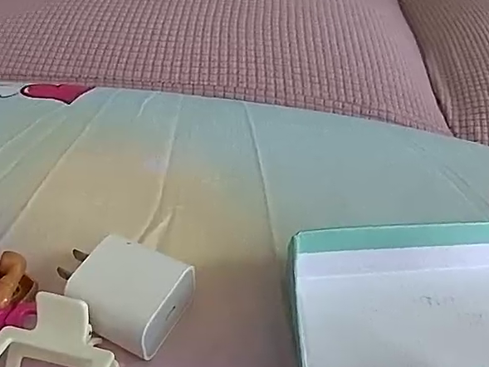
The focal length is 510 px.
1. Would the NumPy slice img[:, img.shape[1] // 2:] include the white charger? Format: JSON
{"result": "no"}
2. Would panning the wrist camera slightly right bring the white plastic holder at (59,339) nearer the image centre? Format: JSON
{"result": "no"}
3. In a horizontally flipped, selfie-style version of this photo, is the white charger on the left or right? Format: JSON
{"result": "right"}
